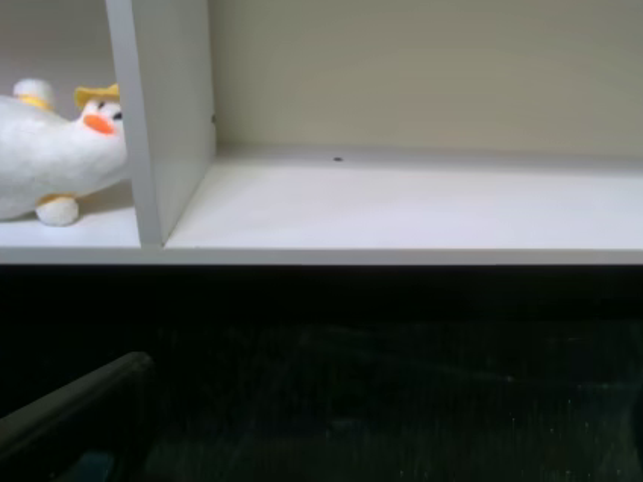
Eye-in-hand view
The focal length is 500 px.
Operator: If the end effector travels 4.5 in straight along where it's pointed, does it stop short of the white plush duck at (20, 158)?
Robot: yes
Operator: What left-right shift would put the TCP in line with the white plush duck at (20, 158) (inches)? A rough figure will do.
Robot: left by 9
